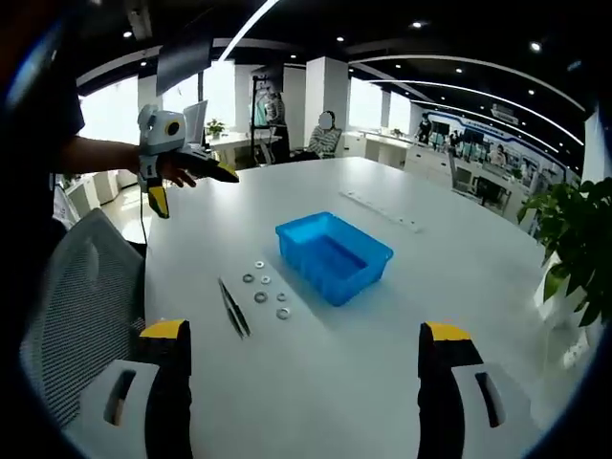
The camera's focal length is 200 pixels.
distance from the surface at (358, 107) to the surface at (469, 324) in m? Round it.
It's about 5.61 metres.
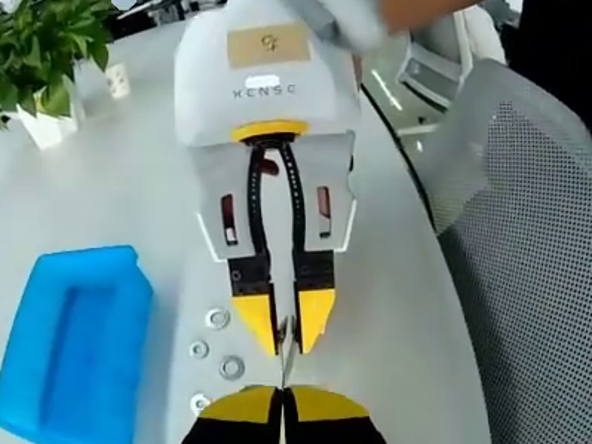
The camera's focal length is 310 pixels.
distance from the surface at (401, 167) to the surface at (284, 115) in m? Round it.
It's about 0.29 metres.
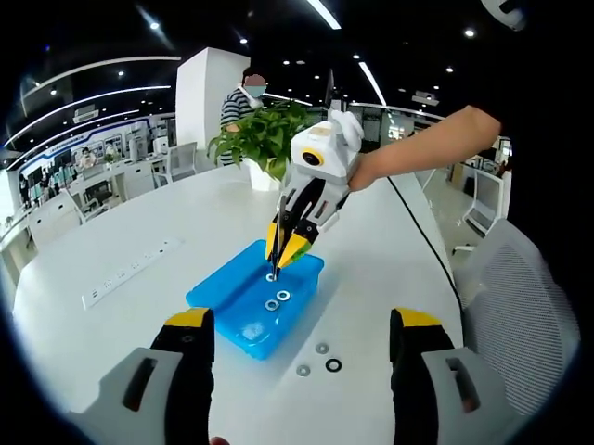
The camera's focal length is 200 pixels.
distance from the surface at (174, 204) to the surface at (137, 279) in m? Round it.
It's about 0.40 metres.
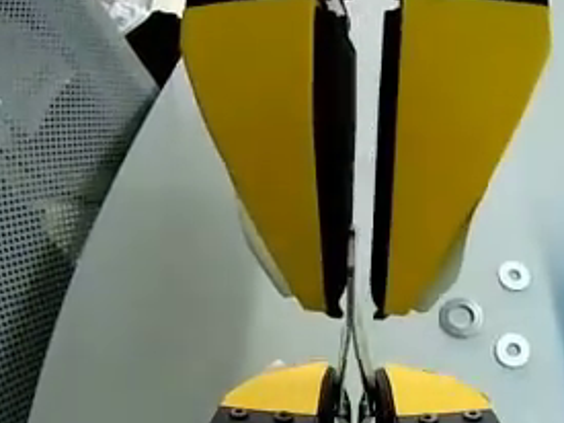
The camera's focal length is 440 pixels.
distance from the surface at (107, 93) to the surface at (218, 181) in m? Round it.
It's about 0.11 metres.
